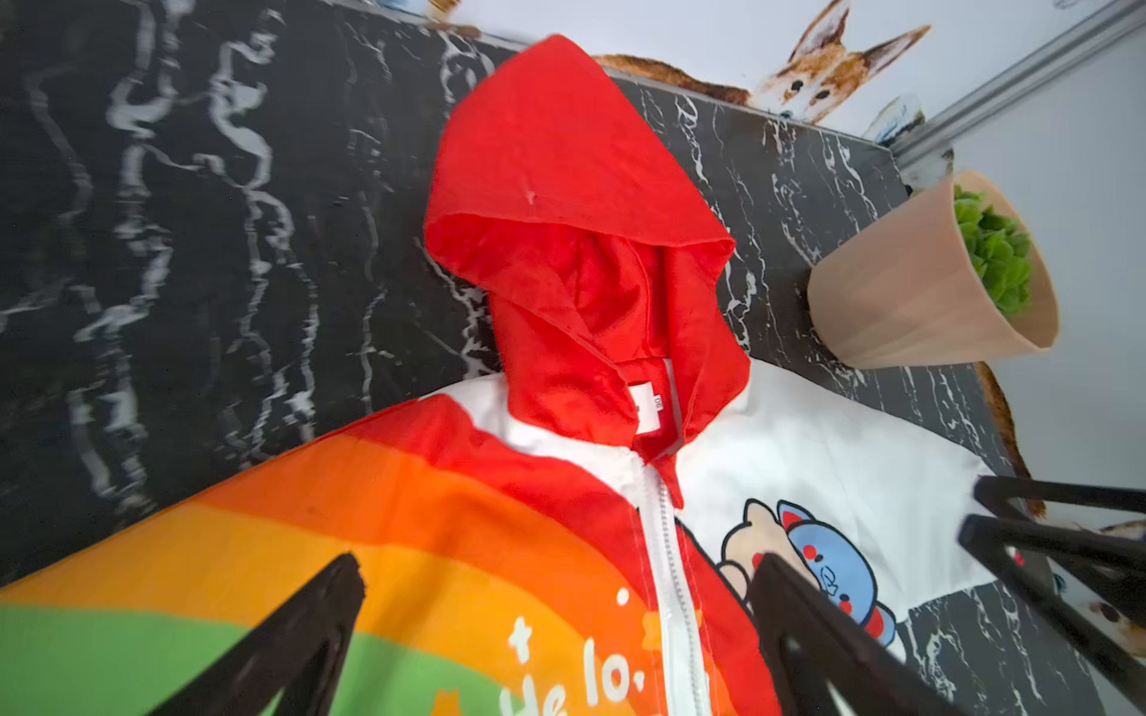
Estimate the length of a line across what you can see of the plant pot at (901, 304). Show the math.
Actual size ~ 12.4 cm
Opposite edges: (917, 193), (942, 364)
Apparent size = sqrt((942 - 917)**2 + (364 - 193)**2) = 173 px
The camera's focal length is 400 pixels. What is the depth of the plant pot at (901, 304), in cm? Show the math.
Depth = focal length * actual size / apparent size = 400 * 12.4 / 173 = 28.7 cm
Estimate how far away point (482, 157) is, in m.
0.232
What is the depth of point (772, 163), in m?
0.421
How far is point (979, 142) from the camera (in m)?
0.501
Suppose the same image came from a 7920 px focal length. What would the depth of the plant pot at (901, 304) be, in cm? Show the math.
Depth = focal length * actual size / apparent size = 7920 * 12.4 / 173 = 567.7 cm
